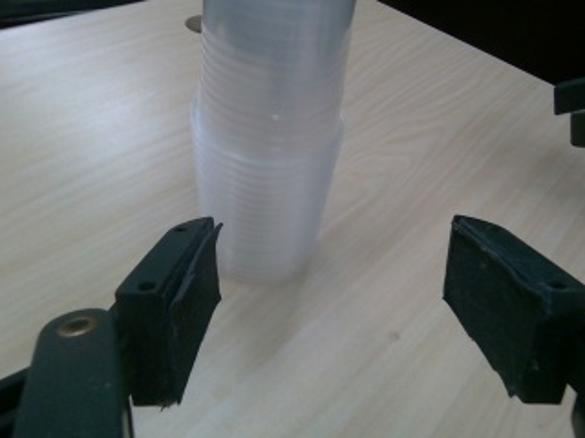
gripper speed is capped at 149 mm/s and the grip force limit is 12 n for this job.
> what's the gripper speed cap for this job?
the gripper speed is capped at 149 mm/s.
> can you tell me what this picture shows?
a stack of see-through plastic cups stands on a light wood-grain table, with dark gripper fingers on either side of the view.
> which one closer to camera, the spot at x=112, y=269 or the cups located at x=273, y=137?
the cups located at x=273, y=137
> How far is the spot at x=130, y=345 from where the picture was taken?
approximately 7.0 centimeters
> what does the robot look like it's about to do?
probably pick up stacked plastic cups
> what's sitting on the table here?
a stack of clear plastic cups is on the wood-look table.
